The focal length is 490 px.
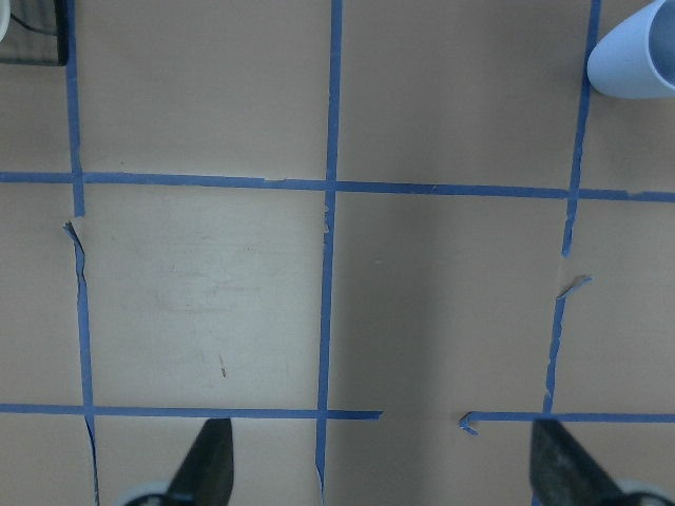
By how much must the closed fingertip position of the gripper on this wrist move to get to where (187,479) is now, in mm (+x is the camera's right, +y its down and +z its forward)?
(-47, -6, -48)

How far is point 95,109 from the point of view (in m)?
0.453

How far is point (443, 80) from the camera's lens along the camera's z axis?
1.513 ft

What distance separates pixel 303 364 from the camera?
505 millimetres

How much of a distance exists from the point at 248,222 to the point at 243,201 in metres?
0.021

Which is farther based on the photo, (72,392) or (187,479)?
(72,392)

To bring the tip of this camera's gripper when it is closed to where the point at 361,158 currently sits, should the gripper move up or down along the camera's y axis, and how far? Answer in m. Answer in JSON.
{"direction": "up", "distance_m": 0.149}

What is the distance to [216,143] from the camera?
46.3 centimetres

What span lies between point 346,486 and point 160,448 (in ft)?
0.666

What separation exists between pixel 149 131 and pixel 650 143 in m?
0.486

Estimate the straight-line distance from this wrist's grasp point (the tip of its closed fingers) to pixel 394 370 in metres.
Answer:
0.359

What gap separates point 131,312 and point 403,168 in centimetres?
30.6

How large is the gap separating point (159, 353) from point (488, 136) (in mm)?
393

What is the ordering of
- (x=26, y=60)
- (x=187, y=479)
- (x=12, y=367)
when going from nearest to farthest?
1. (x=187, y=479)
2. (x=26, y=60)
3. (x=12, y=367)

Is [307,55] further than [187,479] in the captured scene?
Yes

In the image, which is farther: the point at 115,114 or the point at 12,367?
the point at 12,367

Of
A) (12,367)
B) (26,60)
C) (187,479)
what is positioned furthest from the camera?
(12,367)

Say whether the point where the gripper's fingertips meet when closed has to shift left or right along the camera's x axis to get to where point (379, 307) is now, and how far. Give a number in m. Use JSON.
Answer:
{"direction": "right", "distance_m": 0.026}

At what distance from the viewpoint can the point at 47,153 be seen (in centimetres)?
45.8

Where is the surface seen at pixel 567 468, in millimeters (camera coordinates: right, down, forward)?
(57, 54, 122)

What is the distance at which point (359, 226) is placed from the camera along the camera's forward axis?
18.98 inches

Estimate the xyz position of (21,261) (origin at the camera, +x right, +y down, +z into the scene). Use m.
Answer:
(-0.313, 0.009, 0.475)

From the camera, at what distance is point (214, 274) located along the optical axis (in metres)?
0.485

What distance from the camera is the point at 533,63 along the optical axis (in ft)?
1.516

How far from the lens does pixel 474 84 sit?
0.463 meters

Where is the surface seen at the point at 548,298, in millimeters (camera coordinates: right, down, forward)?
(213, 48, 503)

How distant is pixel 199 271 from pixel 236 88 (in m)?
0.180
